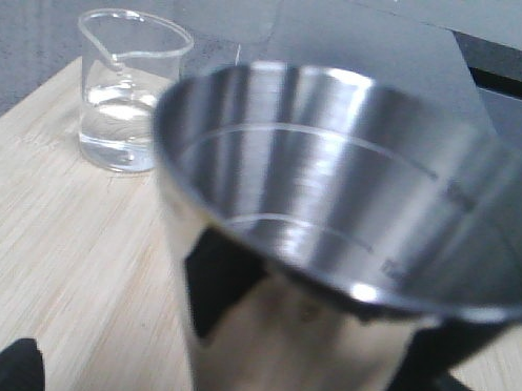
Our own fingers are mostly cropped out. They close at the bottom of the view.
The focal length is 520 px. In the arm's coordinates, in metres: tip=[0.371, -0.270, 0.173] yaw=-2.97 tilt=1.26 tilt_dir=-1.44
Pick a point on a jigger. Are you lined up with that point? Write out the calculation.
Jigger: pixel (346, 221)
Spot straight below the gripper: (215, 378)
Gap right in the image: about 0.012 m
Gap up in the image: about -0.008 m (measured in the arm's xy plane; from this camera angle, the point appears above the landing spot)
Image right, in the arm's axes = (cos(yaw), sin(yaw)) = (cos(-2.97), sin(-2.97)) = (-0.985, -0.171)
Image up, in the arm's axes = (-sin(yaw), cos(yaw)) = (0.171, -0.985)
Move = gap right * image right + gap up * image up = 0.012 * (-0.985, -0.171) + (-0.008) * (0.171, -0.985) = (-0.013, 0.006) m
Target = tip + move = (0.371, -0.270) + (-0.013, 0.006) = (0.358, -0.264) m
Length of the move = sqrt((-0.013)^2 + 0.006^2) = 0.014 m
Lined up (within 0.02 m)? 0.014 < 0.02, so yes
